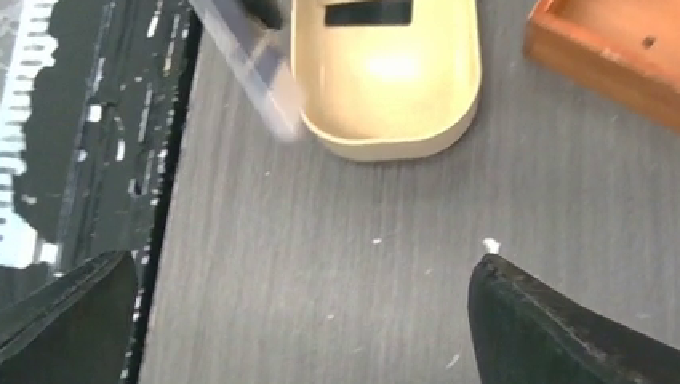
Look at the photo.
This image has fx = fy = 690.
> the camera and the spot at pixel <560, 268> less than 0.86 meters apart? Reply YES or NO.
YES.
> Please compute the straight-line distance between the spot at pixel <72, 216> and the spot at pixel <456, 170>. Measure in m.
I'd say 0.238 meters.
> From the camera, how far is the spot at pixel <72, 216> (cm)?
Depth: 42.8 centimeters.
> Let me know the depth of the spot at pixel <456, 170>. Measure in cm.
The depth is 39.6 centimeters.
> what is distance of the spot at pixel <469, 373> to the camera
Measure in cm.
The depth is 36.8 centimeters.
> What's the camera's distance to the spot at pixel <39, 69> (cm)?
It's 45.8 centimeters away.
